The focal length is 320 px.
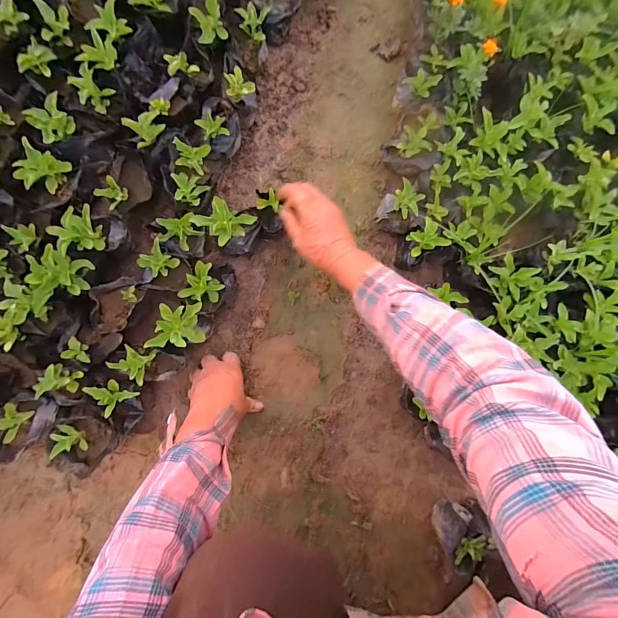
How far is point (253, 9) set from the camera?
486 millimetres

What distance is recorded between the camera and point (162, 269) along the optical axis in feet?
1.51

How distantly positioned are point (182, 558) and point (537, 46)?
90.0 cm

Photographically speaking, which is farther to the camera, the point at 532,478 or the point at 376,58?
the point at 376,58

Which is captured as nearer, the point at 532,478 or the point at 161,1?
the point at 532,478

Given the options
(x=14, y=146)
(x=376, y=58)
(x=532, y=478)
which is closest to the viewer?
(x=532, y=478)

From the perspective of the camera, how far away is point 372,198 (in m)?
0.59

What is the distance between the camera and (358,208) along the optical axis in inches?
23.18

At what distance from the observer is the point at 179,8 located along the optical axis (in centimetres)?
48.9

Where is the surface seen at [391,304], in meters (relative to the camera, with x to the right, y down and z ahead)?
(0.092, -0.005, 0.354)

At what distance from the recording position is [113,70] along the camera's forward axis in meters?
0.47

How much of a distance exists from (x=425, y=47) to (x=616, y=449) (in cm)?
76.1

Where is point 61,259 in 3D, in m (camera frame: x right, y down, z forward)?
(-0.329, -0.065, 0.420)

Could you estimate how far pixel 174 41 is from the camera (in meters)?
0.51

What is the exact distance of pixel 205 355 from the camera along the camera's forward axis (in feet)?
1.71

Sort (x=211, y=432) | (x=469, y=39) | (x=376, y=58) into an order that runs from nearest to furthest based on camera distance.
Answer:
(x=211, y=432) → (x=469, y=39) → (x=376, y=58)

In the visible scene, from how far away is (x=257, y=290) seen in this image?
54.5 centimetres

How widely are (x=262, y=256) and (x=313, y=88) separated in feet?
1.07

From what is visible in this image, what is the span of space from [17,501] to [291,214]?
589mm

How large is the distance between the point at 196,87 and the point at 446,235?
45.5cm

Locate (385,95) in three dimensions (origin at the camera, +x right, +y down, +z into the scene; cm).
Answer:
(14.5, -40.2, 59.7)

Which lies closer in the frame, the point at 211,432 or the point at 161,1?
the point at 211,432

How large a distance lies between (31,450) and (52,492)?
0.234ft
